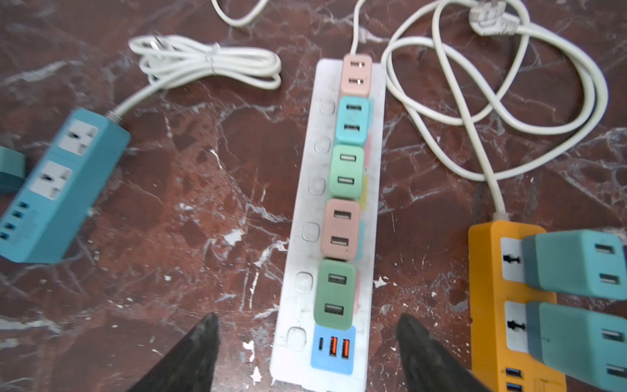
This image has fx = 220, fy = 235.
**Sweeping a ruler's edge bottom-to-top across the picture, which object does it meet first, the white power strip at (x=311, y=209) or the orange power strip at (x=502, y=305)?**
the orange power strip

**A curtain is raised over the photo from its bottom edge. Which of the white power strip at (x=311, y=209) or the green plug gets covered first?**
the green plug

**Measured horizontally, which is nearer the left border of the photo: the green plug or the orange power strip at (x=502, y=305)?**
the green plug

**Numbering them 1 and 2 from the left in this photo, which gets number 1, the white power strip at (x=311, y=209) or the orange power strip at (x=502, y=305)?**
the white power strip

